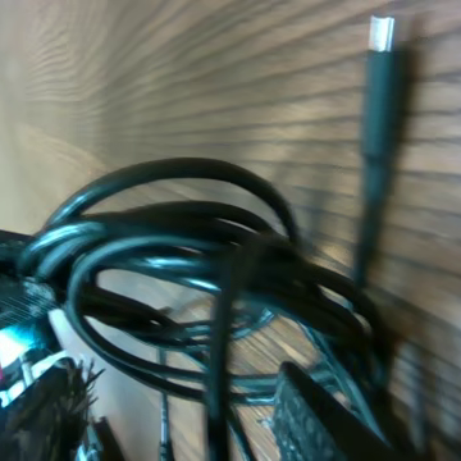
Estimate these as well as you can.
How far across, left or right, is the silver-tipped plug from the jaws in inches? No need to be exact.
right 2

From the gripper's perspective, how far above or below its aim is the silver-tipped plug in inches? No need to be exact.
up 3

